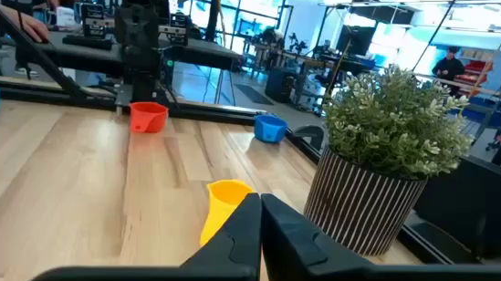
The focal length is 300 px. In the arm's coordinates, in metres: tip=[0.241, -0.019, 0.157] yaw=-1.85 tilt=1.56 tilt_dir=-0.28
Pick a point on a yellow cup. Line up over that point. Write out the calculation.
Yellow cup: pixel (228, 191)
Spot straight below the gripper: below the image
Error right in the image: about 0.010 m
Error up in the image: about 0.277 m
Image right, in the arm's axes = (cos(yaw), sin(yaw)) = (cos(-1.85), sin(-1.85)) = (-0.276, -0.961)
Image up, in the arm's axes = (-sin(yaw), cos(yaw)) = (0.961, -0.276)
Move = error right * image right + error up * image up = 0.010 * (-0.276, -0.961) + 0.277 * (0.961, -0.276) = (0.263, -0.086) m
Target = tip + move = (0.241, -0.019) + (0.263, -0.086) = (0.504, -0.105) m
Length of the move = sqrt(0.263^2 + (-0.086)^2) = 0.277 m
Lined up before moving (within 0.02 m)? 0.277 >= 0.02, so no
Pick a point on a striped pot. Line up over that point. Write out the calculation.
Striped pot: pixel (361, 202)
Spot straight below the gripper: below the image
Error right in the image: about 0.168 m
Error up in the image: about 0.220 m
Image right, in the arm's axes = (cos(yaw), sin(yaw)) = (cos(-1.85), sin(-1.85)) = (-0.276, -0.961)
Image up, in the arm's axes = (-sin(yaw), cos(yaw)) = (0.961, -0.276)
Move = error right * image right + error up * image up = 0.168 * (-0.276, -0.961) + 0.220 * (0.961, -0.276) = (0.165, -0.222) m
Target = tip + move = (0.241, -0.019) + (0.165, -0.222) = (0.406, -0.241) m
Length of the move = sqrt(0.165^2 + (-0.222)^2) = 0.277 m
Lined up before moving (within 0.02 m)? 0.277 >= 0.02, so no
